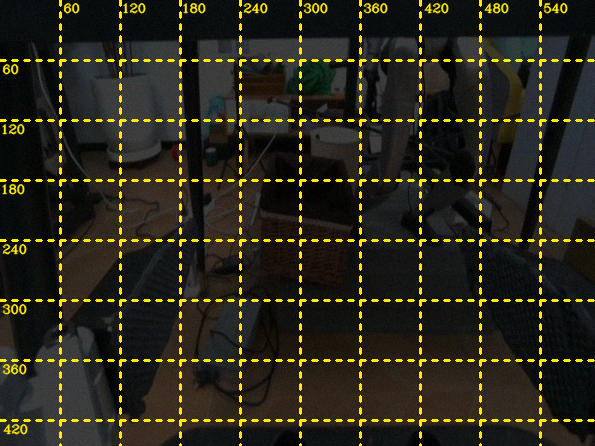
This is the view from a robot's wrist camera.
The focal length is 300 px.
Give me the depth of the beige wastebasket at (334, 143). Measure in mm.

1303 millimeters

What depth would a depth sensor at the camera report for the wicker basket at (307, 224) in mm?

963 millimeters

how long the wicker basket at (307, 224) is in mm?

292 millimeters

